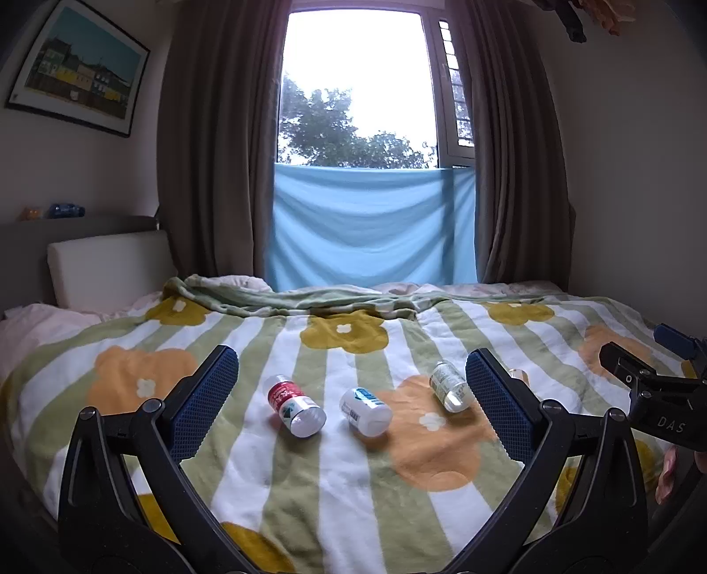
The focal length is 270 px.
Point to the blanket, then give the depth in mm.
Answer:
(336,486), 264 mm

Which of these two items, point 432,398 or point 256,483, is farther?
point 432,398

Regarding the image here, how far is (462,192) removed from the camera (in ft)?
4.327

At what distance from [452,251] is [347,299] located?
769 millimetres

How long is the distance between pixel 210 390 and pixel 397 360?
0.567 meters

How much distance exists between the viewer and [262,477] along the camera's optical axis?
0.275 metres

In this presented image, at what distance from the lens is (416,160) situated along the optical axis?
132.3 cm

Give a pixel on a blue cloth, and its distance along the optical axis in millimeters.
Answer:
(374, 225), 1315 millimeters

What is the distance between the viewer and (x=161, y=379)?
0.411 m

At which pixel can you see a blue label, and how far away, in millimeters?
(363, 396), 397 millimeters

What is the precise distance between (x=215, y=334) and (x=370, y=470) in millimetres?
531

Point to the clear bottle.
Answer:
(450, 387)

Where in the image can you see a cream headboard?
(106, 270)

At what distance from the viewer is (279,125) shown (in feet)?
4.031

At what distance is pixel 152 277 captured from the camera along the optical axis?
35.22 inches

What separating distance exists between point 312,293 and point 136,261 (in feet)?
2.340

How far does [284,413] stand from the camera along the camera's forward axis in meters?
0.363

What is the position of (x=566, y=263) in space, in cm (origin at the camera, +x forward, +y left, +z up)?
(113.4, -114.4, 3.7)

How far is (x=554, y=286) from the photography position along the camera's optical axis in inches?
42.52

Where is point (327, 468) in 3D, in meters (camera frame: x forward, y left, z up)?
(0.297, 0.036, -0.269)

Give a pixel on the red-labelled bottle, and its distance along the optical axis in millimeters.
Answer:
(294, 406), 365 millimeters

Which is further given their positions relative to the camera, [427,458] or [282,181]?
[282,181]

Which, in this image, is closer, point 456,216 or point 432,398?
point 432,398
